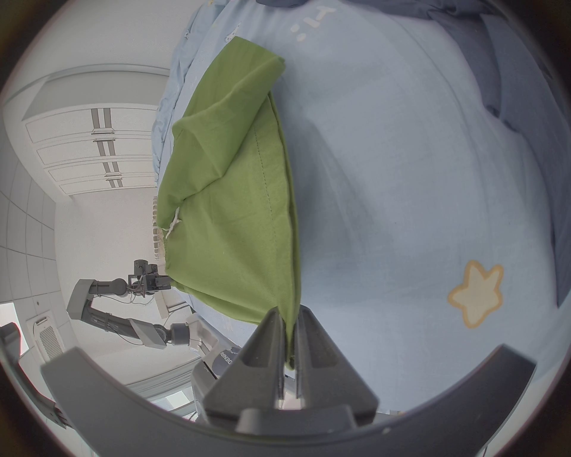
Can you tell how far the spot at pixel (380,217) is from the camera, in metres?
Roughly 0.076 m

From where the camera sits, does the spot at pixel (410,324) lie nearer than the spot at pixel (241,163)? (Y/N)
Y

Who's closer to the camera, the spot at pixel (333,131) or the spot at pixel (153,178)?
The spot at pixel (333,131)

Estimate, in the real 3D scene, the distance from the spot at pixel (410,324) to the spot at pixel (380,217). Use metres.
Roughly 0.067 m

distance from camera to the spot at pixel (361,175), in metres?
Roughly 0.080 m

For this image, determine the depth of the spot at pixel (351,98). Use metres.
Roughly 0.073 m

